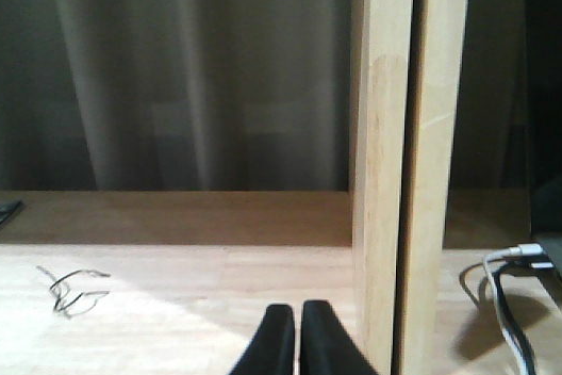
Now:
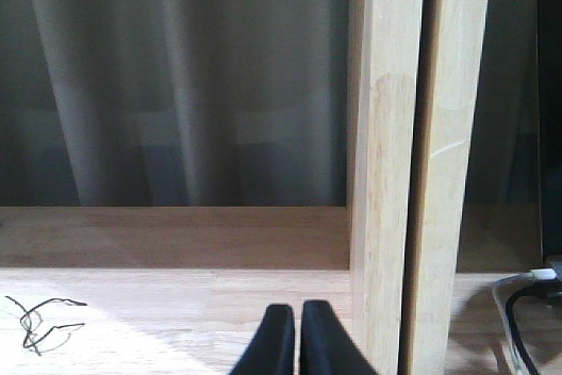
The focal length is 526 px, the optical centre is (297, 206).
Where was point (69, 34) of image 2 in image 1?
[89, 29]
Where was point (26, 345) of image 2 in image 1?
[56, 309]
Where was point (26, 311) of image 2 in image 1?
[55, 281]
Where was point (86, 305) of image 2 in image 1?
[110, 276]
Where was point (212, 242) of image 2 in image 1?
[223, 223]
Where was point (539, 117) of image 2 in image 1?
[527, 105]
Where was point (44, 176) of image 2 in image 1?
[63, 164]
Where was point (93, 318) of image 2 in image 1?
[116, 287]
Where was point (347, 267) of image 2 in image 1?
[349, 244]
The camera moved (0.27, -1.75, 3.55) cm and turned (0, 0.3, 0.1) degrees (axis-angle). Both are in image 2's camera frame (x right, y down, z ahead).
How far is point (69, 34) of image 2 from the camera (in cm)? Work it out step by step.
In image 1: (89, 29)
Lens distortion: small
Without the rotation = (89, 29) rotated by (0, -0.3, -0.1) degrees = (85, 29)
Parallax in x = 85 - 69 = 16 px
Pixels from centre = 85 - 297 = -212 px
Depth = (focal length * move right - pixels from centre * move ahead) / parallax = (526 * 0.27 - (-212) * 3.55) / 16 = (142.02 - (-752.6)) / 16 = 894.62 / 16 = 55.9 cm
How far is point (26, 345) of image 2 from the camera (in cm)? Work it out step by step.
In image 1: (56, 309)
Lens distortion: small
Without the rotation = (56, 309) rotated by (0, -0.3, -0.1) degrees = (53, 310)
Parallax in y = 310 - 345 = -35 px
Pixels from centre = 310 - 206 = 104 px
Depth = (focal length * move down - pixels from centre * move ahead) / parallax = (526 * (-1.75) - 104 * 3.55) / (-35) = (-920.5 - 369.2) / (-35) = -1289.7 / (-35) = 36.8 cm
